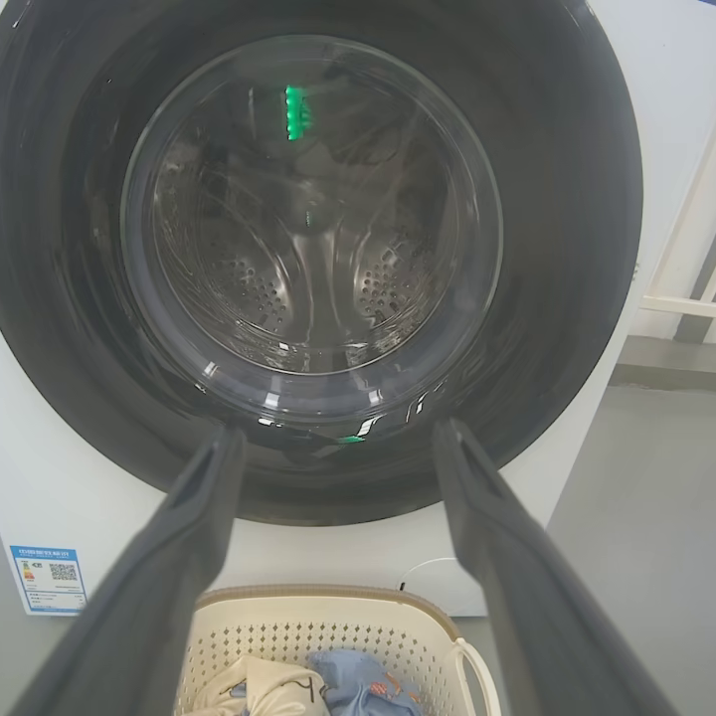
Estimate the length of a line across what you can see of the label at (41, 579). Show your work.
Real size: about 6.7 cm
Opposite edges: (19, 579), (82, 579)
Size in the image = 82 - 19 = 63 px
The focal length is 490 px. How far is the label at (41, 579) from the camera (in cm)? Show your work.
Distance from the camera = focal length * real size / size in the image = 490 * 6.7 / 63 = 52.1 cm
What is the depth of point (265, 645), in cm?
49.0
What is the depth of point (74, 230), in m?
0.339
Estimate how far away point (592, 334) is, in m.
0.371
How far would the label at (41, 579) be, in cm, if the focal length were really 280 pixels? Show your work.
Distance from the camera = focal length * real size / size in the image = 280 * 6.7 / 63 = 29.8 cm
